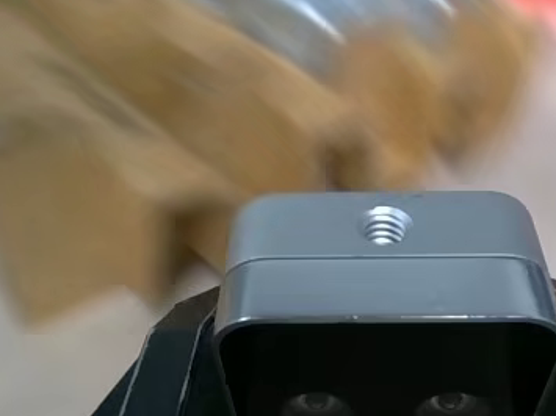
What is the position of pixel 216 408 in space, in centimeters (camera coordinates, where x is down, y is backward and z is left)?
(2.4, -7.2, 0.7)

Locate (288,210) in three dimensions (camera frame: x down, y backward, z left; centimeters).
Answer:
(0.0, -8.1, -0.2)

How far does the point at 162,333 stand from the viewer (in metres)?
0.08

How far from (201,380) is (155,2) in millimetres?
146

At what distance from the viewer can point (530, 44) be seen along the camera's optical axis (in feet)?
0.63

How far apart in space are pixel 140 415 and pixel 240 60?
12.3 cm

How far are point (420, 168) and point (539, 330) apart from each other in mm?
115

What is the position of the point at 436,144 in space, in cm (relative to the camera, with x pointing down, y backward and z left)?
(-1.9, -18.3, -4.7)

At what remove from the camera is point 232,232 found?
0.08 meters

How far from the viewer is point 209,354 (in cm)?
7.3

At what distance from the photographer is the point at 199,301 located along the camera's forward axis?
0.286ft

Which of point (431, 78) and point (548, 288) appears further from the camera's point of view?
point (431, 78)

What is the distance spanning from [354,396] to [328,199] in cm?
2.6

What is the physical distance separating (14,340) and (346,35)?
0.367 feet

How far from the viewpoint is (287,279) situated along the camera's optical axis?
0.238 ft

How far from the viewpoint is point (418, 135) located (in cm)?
17.6

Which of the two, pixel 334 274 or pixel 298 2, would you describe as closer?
pixel 334 274

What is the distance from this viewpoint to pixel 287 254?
0.08m

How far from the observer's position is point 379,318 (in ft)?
0.22

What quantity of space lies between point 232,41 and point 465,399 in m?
0.13
